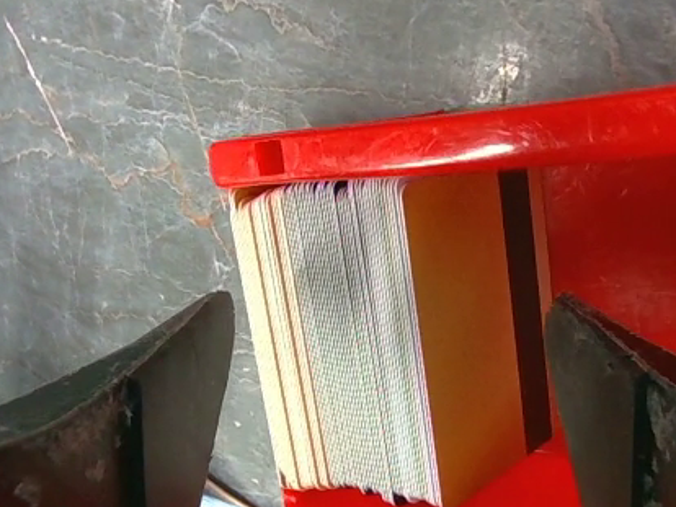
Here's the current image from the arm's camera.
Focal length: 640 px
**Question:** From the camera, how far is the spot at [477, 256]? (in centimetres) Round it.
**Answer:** 16 cm

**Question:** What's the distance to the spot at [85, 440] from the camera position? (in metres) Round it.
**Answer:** 0.08 m

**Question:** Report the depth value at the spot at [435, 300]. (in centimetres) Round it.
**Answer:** 15 cm

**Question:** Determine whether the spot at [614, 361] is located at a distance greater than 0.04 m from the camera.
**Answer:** yes

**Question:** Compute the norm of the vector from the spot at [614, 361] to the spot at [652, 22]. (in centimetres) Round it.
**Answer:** 10 cm

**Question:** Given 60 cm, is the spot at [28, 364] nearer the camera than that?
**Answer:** yes

